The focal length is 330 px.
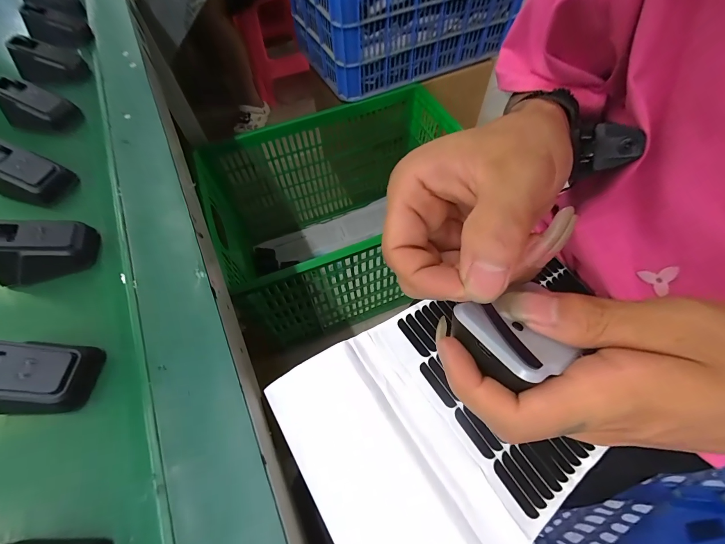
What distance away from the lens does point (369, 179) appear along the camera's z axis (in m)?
1.130

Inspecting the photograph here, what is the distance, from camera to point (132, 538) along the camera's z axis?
17.7 centimetres

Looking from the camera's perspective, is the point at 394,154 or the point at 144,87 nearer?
the point at 144,87

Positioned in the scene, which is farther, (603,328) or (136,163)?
(136,163)

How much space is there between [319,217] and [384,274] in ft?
1.489

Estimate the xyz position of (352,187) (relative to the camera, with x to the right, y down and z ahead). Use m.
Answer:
(-0.036, -0.294, 1.133)

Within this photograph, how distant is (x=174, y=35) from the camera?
74.7cm

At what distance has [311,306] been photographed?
828mm

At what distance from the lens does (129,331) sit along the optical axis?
0.234 metres

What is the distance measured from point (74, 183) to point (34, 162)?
32 mm

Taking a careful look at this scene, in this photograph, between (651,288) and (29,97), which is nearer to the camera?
(651,288)

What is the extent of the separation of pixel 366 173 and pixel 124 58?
753mm

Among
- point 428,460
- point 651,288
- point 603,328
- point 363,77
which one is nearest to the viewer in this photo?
point 603,328

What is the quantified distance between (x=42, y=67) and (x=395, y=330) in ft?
1.713

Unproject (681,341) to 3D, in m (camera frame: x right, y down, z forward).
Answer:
(0.117, 0.025, 0.120)

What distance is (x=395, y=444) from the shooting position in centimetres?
21.7

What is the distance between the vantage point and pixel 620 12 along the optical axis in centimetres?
21.2

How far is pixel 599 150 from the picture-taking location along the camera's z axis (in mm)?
228

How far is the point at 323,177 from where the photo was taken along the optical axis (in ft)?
3.473

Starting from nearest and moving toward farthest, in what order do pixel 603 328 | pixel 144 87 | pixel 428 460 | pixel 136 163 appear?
pixel 603 328 < pixel 428 460 < pixel 136 163 < pixel 144 87

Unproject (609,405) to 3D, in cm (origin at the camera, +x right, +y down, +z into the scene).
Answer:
(8.8, 4.8, 11.6)

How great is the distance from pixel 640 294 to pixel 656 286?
0.042 feet

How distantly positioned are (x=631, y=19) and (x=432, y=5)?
75.8 centimetres
